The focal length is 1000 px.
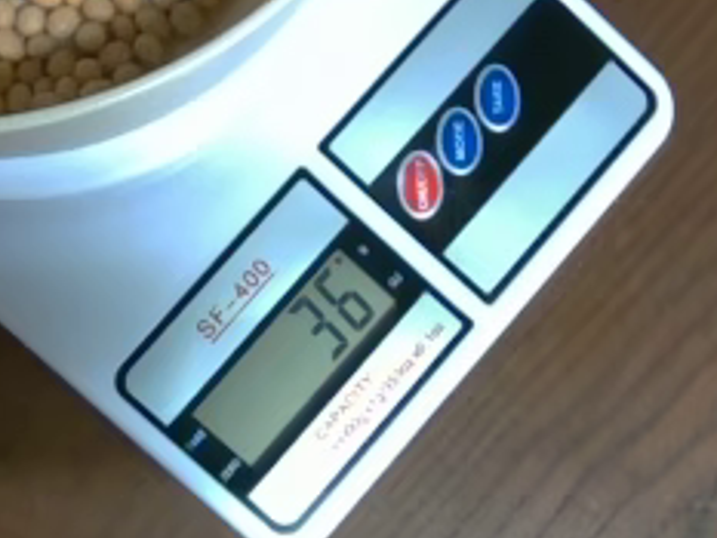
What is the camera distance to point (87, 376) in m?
0.225

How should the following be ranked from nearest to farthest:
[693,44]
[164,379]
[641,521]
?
1. [164,379]
2. [641,521]
3. [693,44]

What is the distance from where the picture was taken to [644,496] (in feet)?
0.847

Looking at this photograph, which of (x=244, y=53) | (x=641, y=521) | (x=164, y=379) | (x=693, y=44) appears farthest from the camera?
(x=693, y=44)

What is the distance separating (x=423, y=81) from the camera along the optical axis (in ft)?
0.827

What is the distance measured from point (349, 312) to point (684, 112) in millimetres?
108

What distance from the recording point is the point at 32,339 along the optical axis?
22.5 cm

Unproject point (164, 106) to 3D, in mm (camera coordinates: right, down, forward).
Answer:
(-35, -28, 176)

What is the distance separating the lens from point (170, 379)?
22.9 cm

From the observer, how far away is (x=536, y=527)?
25.3cm

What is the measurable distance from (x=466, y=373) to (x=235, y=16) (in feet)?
0.343

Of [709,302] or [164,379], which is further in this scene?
[709,302]

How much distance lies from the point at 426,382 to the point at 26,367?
0.100 metres

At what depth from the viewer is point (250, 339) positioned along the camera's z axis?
234mm

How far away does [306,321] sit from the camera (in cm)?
23.8

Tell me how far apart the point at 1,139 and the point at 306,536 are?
0.120 m

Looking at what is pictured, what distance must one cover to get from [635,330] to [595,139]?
50mm

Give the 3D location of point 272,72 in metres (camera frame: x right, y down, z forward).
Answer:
(-0.022, -0.047, 0.244)

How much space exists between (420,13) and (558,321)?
8.4cm

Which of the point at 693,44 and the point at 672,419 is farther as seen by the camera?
the point at 693,44

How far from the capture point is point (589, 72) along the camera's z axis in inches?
10.32

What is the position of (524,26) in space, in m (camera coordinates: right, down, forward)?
(0.040, -0.059, 0.260)
